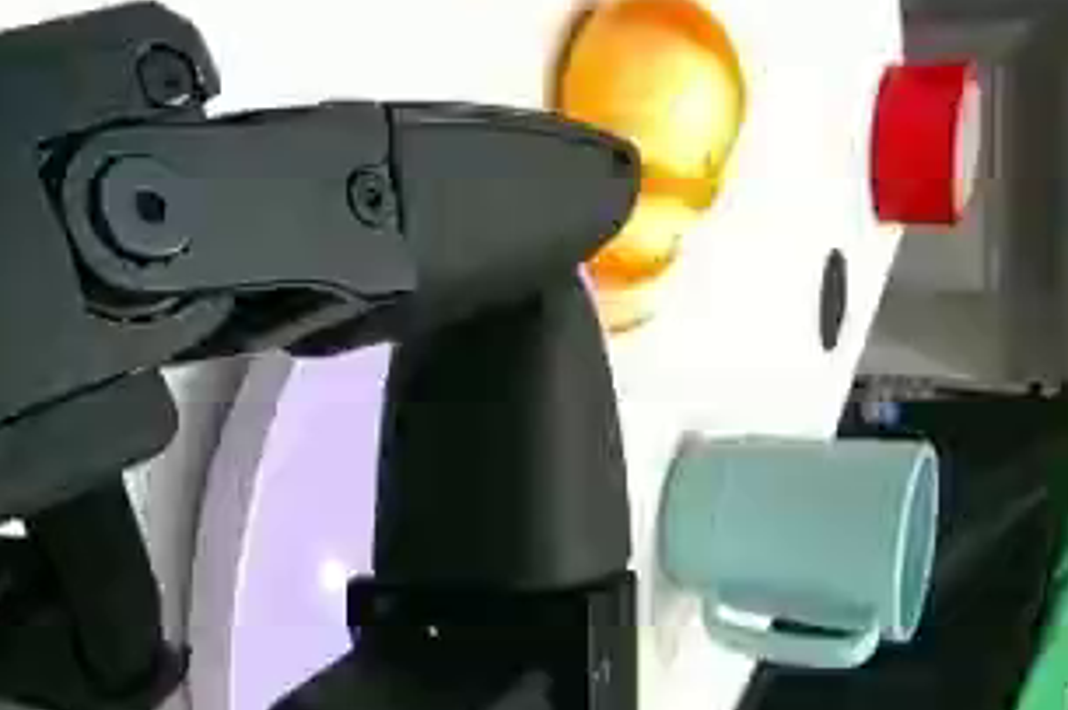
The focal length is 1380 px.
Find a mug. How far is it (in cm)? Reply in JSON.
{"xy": [796, 543], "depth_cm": 52.2}
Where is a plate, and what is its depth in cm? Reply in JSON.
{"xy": [309, 515], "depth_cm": 32.3}
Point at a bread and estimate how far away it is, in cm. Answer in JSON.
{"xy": [663, 113], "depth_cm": 41.1}
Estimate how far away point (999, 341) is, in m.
2.151
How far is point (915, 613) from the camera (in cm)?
55.7
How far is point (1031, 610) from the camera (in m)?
1.049
